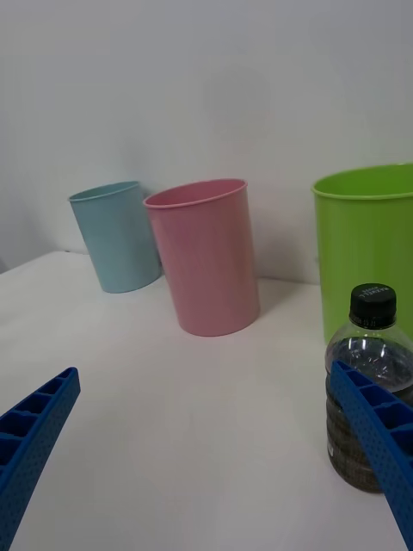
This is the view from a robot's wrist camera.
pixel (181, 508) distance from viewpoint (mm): 310
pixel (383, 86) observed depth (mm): 454
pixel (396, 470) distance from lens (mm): 88
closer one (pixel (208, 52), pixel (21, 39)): pixel (208, 52)
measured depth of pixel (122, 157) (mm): 807
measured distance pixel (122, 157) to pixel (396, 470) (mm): 832
